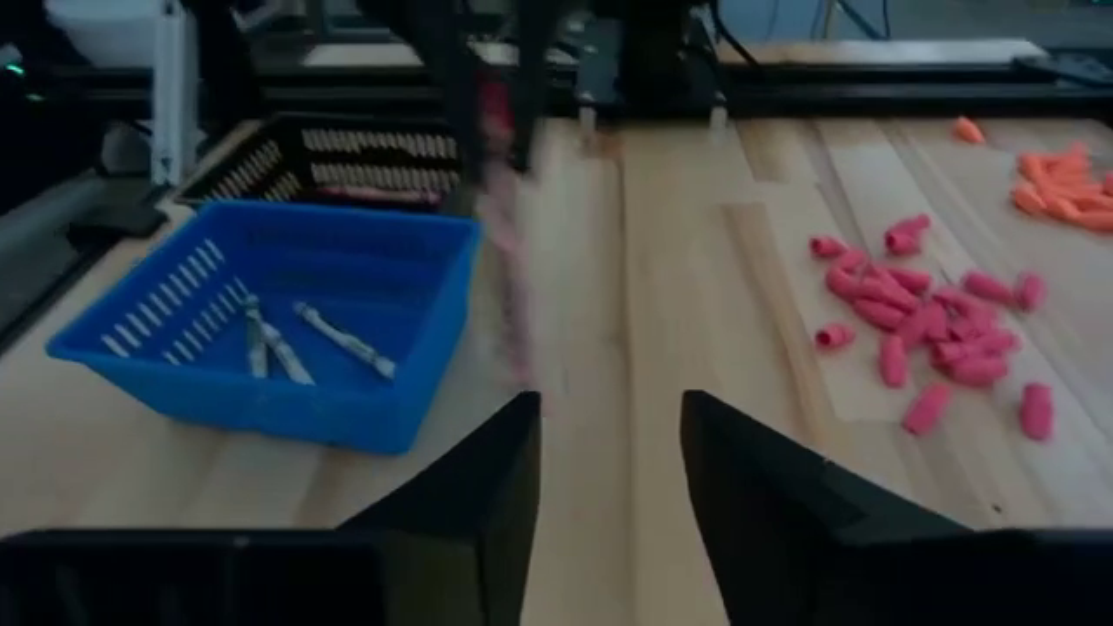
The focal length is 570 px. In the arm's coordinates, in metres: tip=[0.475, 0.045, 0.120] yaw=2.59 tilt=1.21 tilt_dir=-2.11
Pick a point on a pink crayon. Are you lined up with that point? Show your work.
Pink crayon: pixel (1037, 409)
Going straight down, the gripper lands: below the picture
Offset right in the picture ≈ 0.198 m
Offset up in the picture ≈ 0.091 m
Picture right, in the arm's axes = (cos(yaw), sin(yaw)) = (cos(2.59), sin(2.59)) = (-0.852, 0.524)
Picture up, in the arm's axes = (-sin(yaw), cos(yaw)) = (-0.524, -0.852)
Move = offset right × picture right + offset up × picture up = 0.198 × (-0.852, 0.524) + 0.091 × (-0.524, -0.852) = (-0.216, 0.026) m
Target = tip + move = (0.475, 0.045) + (-0.216, 0.026) = (0.259, 0.071) m
Length of the move = √((-0.216)² + 0.026²) = 0.218 m
Lined up (within 0.02 m)? 0.218 ≥ 0.02, so no
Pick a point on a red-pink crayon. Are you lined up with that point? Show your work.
Red-pink crayon: pixel (926, 411)
Going straight down, the gripper lands: below the picture
Offset right in the picture ≈ 0.149 m
Offset up in the picture ≈ 0.092 m
Picture right, in the arm's axes = (cos(yaw), sin(yaw)) = (cos(2.59), sin(2.59)) = (-0.852, 0.524)
Picture up, in the arm's axes = (-sin(yaw), cos(yaw)) = (-0.524, -0.852)
Move = offset right × picture right + offset up × picture up = 0.149 × (-0.852, 0.524) + 0.092 × (-0.524, -0.852) = (-0.175, 0.000) m
Target = tip + move = (0.475, 0.045) + (-0.175, 0.000) = (0.300, 0.045) m
Length of the move = √((-0.175)² + 0.000²) = 0.175 m
Lined up (within 0.02 m)? 0.175 ≥ 0.02, so no
